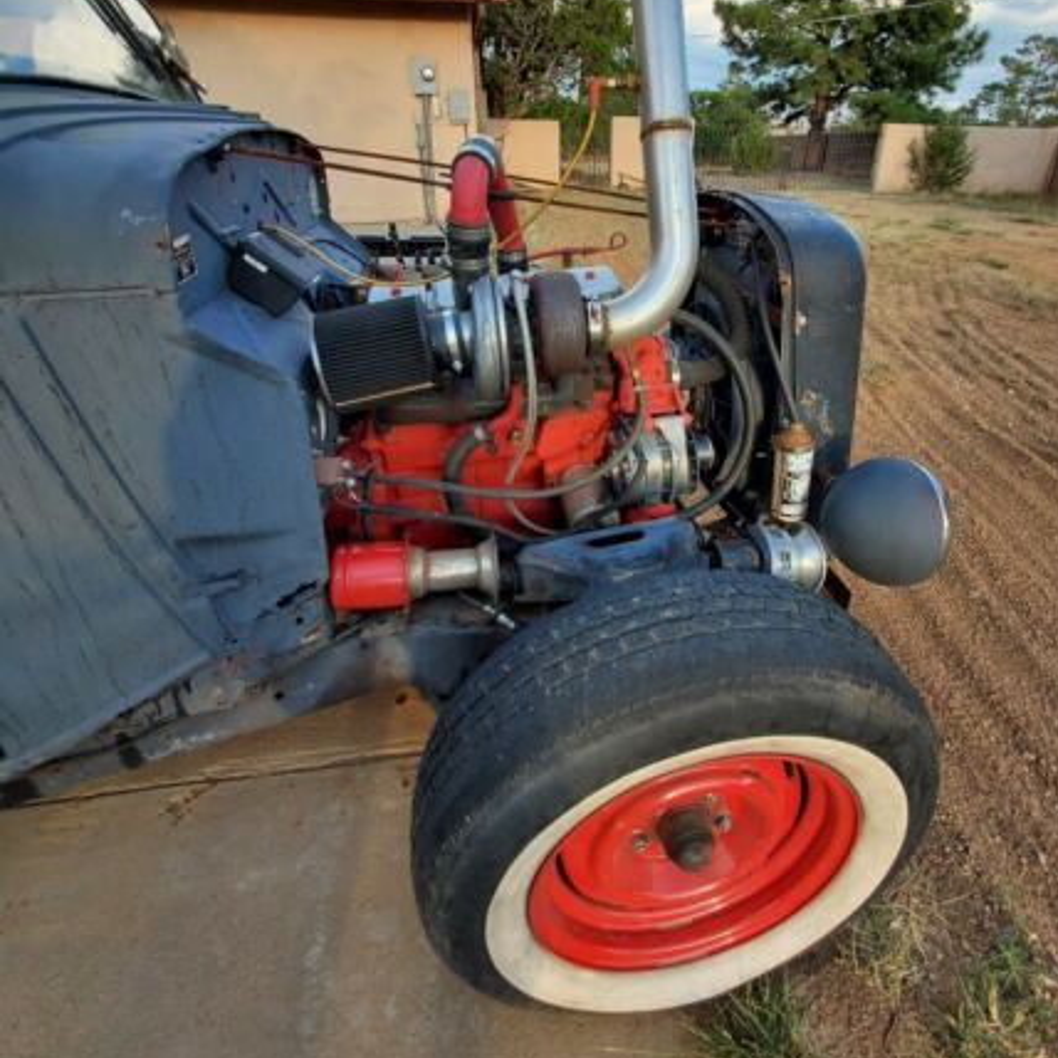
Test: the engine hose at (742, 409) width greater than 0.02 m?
yep
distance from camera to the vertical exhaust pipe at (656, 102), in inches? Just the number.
54.4
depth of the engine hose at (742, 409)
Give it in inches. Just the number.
65.9
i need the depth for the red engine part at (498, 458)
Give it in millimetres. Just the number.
1630
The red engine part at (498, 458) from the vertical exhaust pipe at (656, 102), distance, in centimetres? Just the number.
70.8
